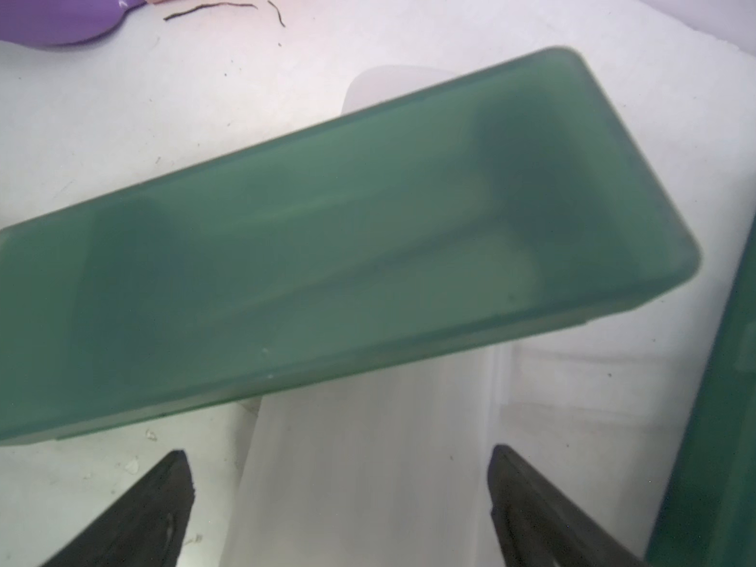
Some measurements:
Question: Would the dark green pencil case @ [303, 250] remain out ahead of the end effector after it moves 10 mm forward? True or false?
Answer: True.

Question: How much should the claw move across and up or down to aim at the dark green pencil case? Roughly is fine.
Answer: Left by 9 mm, up by 54 mm.

